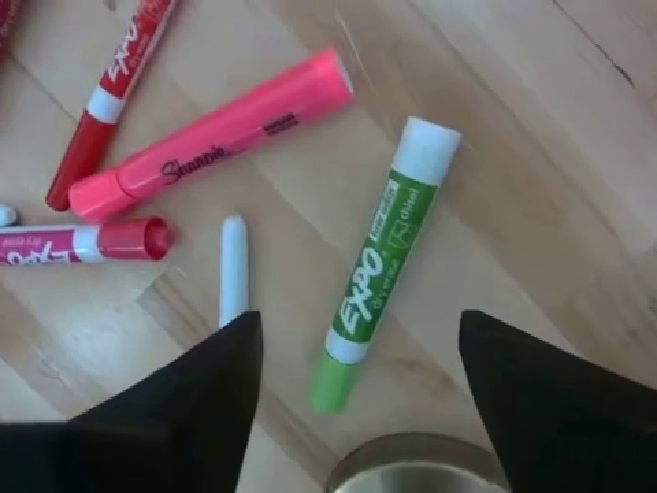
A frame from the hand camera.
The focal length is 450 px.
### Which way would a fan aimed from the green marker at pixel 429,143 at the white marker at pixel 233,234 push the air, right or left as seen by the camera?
Left.

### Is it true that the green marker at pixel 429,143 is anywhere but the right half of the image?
No.

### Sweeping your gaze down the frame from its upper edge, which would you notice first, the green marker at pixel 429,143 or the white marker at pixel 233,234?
The green marker.

